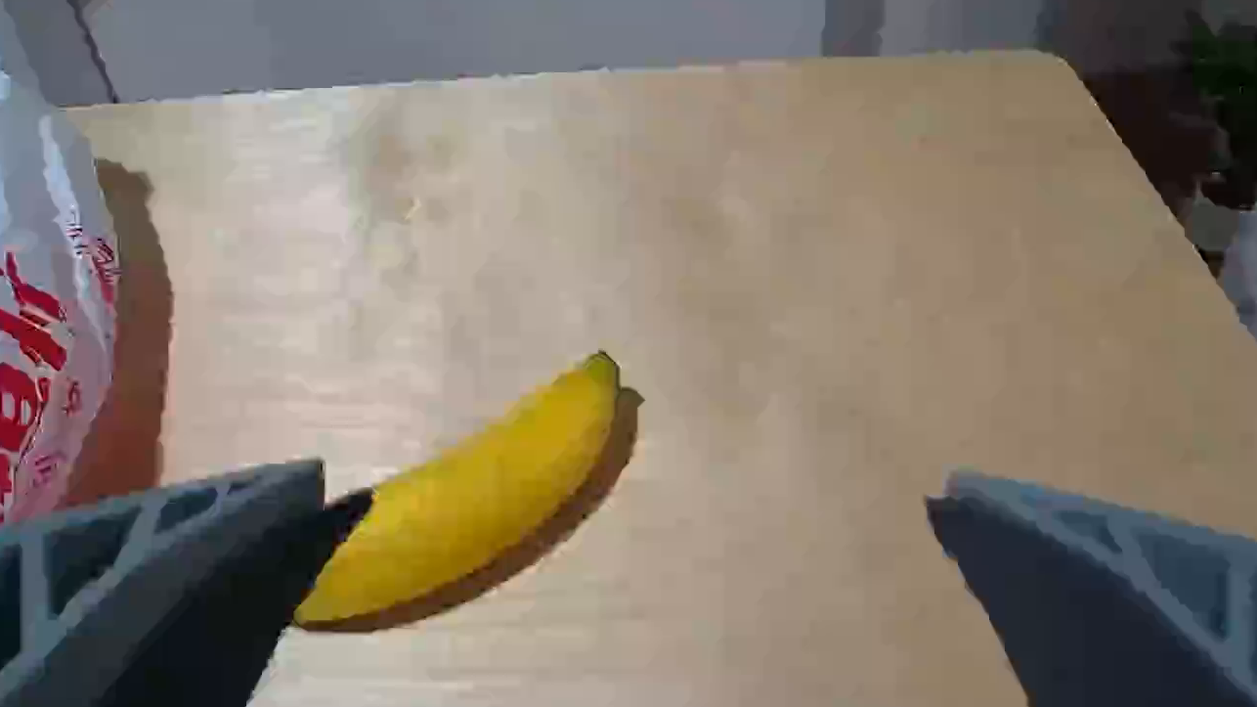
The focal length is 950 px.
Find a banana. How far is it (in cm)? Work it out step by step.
Location: (479, 504)
Endpoints: (434, 457), (499, 564)
Apparent size = √((499 − 434)² + (564 − 457)²) = 125 px
Actual size ≈ 3.6 cm
Distance from the camera = focal length × actual size ÷ apparent size = 950 × 3.6 ÷ 125 = 27.4 cm
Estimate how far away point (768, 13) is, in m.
1.510
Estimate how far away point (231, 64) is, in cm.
172.1
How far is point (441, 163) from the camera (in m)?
0.439
